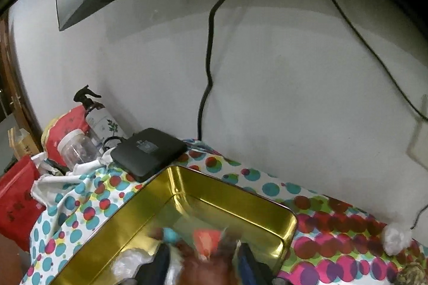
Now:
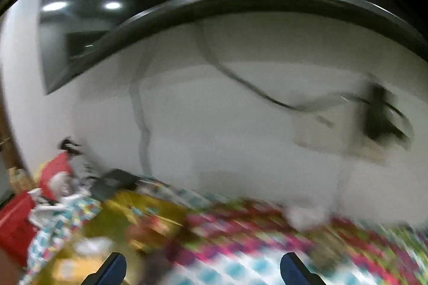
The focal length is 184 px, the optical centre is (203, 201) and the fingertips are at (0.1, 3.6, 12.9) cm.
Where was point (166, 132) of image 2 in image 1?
[239, 91]
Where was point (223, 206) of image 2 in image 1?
[307, 202]
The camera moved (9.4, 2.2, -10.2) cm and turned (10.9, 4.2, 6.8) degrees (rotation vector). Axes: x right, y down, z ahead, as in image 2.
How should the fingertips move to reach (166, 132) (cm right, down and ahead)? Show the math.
In image 1: (239, 91)
Lens distortion: too large to triangulate
Depth ≈ 32.7 cm
Right of the camera ≈ -7.0 cm
Down from the camera ≈ -13.1 cm
Offset = (right, down, depth) - fingertips = (-7.0, -13.1, 32.7) - (0.1, 3.6, 12.9) = (-7.1, -16.7, 19.8) cm
Would closing now pinch that exact spot? no
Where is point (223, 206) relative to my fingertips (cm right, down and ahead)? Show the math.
In image 1: (307, 202)
Lens distortion: too large to triangulate
Depth ≈ 32.8 cm
Right of the camera = (x - centre x) × depth / focal length = (223 - 203) × 32.8 / 184 = 3.6 cm
Down from the camera = (y - centre y) × depth / focal length = (206 - 201) × 32.8 / 184 = 0.9 cm
Offset = (right, down, depth) - fingertips = (3.6, 0.9, 32.8) - (0.1, 3.6, 12.9) = (3.5, -2.7, 19.9) cm
Would closing now pinch that exact spot? no
